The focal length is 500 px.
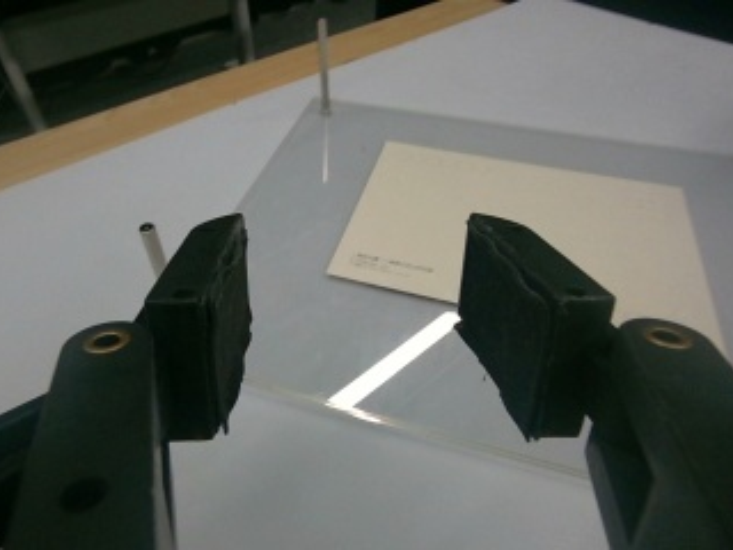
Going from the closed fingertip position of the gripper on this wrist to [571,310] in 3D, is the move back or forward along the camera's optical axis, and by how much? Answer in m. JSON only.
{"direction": "back", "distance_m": 0.029}

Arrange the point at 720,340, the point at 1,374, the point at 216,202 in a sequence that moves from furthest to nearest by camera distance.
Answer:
1. the point at 216,202
2. the point at 720,340
3. the point at 1,374

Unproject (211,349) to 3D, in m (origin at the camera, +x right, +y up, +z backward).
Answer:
(-0.025, -0.012, -0.079)

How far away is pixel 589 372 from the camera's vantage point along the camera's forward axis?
0.269 ft

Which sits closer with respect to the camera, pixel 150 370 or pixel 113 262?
pixel 150 370

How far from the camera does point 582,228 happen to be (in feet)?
0.959

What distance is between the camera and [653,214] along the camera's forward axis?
304 mm

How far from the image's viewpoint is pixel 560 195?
31.3 centimetres

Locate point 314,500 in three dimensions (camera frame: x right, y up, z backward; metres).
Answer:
(-0.019, -0.082, -0.178)

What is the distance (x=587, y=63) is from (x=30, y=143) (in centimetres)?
47.7

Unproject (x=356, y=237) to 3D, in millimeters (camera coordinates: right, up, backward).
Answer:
(-6, 21, -279)

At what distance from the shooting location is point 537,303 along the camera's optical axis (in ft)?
0.272

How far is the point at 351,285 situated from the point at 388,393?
0.211 ft

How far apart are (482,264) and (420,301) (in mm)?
147

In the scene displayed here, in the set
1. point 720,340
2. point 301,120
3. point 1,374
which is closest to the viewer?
point 1,374

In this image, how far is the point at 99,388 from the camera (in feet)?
0.206

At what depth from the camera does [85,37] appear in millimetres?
1451

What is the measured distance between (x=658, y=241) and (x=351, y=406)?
0.198 metres

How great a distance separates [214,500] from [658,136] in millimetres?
371

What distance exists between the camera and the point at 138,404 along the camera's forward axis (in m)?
0.061

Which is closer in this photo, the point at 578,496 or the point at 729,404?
the point at 729,404

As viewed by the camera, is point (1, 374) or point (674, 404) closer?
point (674, 404)

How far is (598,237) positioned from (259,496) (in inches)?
8.84

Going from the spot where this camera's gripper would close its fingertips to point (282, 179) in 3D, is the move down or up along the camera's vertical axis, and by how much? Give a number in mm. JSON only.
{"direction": "up", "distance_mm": 56}

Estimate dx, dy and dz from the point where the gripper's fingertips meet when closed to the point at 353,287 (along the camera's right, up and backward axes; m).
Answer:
(-0.003, -0.011, -0.146)

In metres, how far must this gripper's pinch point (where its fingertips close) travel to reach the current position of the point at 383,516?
0.113

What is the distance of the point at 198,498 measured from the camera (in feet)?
0.577
